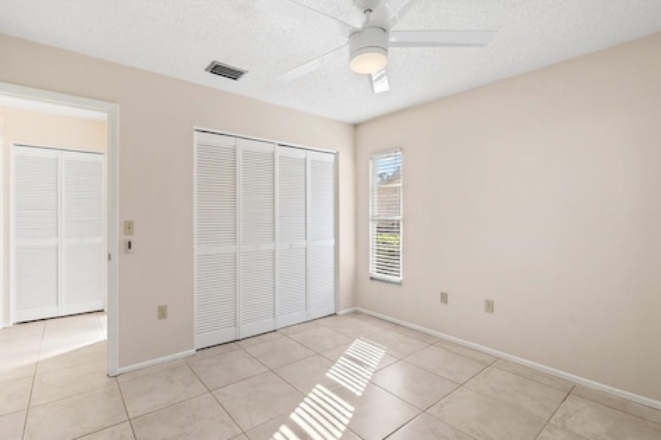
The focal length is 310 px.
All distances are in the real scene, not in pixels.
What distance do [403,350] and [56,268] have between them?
4.22 meters

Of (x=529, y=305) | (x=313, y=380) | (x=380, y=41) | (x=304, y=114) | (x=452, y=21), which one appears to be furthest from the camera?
(x=304, y=114)

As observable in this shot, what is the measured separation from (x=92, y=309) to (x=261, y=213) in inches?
110

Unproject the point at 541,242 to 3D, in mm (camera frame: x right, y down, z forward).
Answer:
(1761, 195, 2878)

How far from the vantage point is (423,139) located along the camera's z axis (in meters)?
3.64

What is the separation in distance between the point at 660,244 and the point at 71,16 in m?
4.16

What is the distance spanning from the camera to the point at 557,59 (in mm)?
2698

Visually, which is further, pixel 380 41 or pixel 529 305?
pixel 529 305

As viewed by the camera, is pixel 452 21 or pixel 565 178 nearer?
pixel 452 21

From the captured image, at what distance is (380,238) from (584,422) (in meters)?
2.42

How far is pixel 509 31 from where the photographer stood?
2253mm

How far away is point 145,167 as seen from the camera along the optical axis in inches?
99.8

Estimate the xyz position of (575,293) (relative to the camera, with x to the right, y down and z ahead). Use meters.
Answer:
(1.90, 0.58, 2.71)

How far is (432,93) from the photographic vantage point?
333cm

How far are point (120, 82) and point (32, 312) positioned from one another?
310cm

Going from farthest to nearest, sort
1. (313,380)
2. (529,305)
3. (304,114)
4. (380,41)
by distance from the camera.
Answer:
(304,114)
(529,305)
(313,380)
(380,41)

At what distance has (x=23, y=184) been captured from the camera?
335cm

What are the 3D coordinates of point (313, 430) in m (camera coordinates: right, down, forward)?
(-0.12, 1.29, 1.91)

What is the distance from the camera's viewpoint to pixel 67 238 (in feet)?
12.0

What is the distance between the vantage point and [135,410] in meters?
1.97

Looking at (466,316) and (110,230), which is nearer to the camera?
(110,230)

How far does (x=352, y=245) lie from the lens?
14.4 feet

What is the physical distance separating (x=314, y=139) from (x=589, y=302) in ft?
9.86
